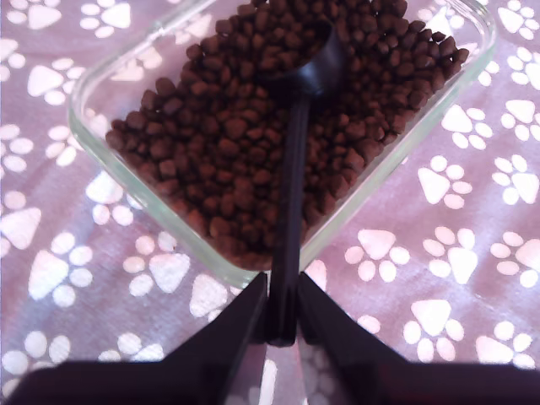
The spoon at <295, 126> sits 0.168 metres from the camera.
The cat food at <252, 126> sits 0.186 metres from the camera.
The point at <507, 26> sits 0.274 metres from the camera.
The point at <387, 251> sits 0.208 metres from the camera.
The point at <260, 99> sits 0.188 metres from the camera.
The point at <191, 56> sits 0.188 metres from the camera.
